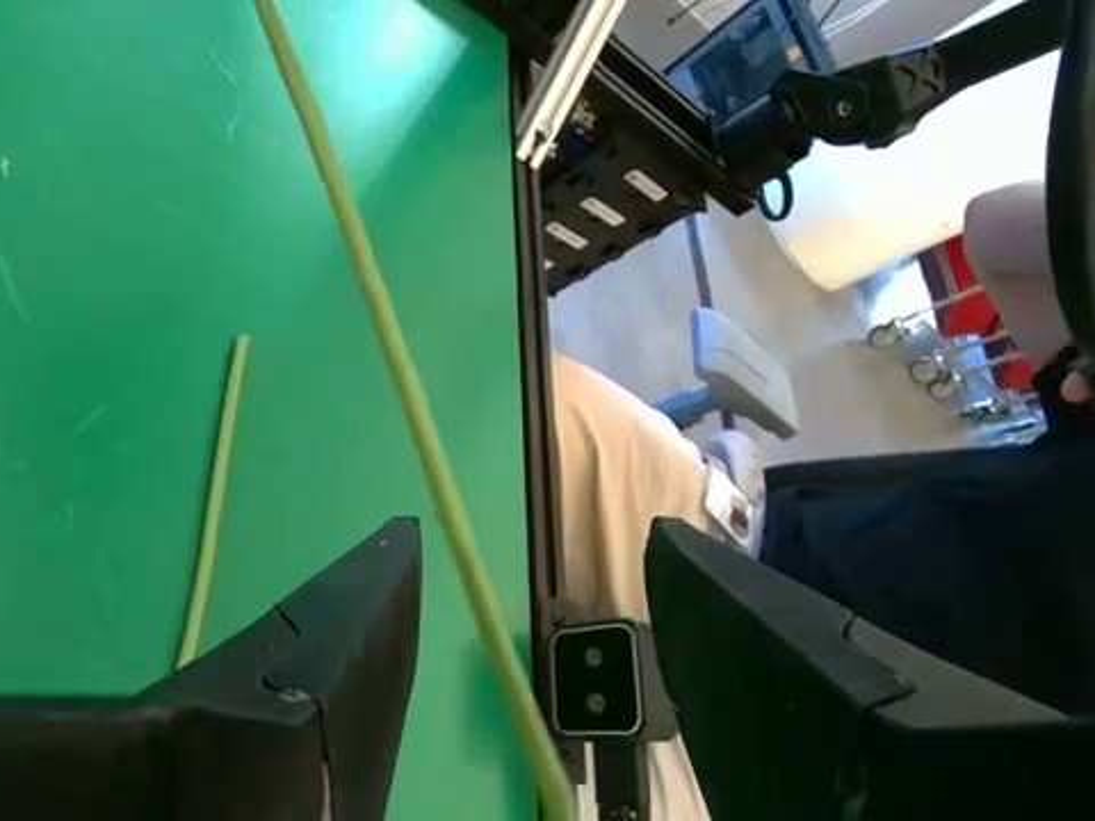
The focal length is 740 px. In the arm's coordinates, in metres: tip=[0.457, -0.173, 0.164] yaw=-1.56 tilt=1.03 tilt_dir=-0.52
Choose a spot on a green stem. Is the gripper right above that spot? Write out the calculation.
Green stem: at (414, 411)
Where the gripper would land: (122, 679)
Error right in the image ≈ 0.101 m
Error up in the image ≈ 0.124 m
Image right, in the arm's axes = (cos(yaw), sin(yaw)) = (cos(-1.56), sin(-1.56)) = (0.011, -1.000)
Image up, in the arm's axes = (-sin(yaw), cos(yaw)) = (1.000, 0.011)
Move = error right × image right + error up × image up = 0.101 × (0.011, -1.000) + 0.124 × (1.000, 0.011) = (0.125, -0.100) m
Target = tip + move = (0.457, -0.173) + (0.125, -0.100) = (0.582, -0.273) m
Length of the move = √(0.125² + (-0.100)²) = 0.160 m
Lined up (within 0.02 m)? 0.160 ≥ 0.02, so no
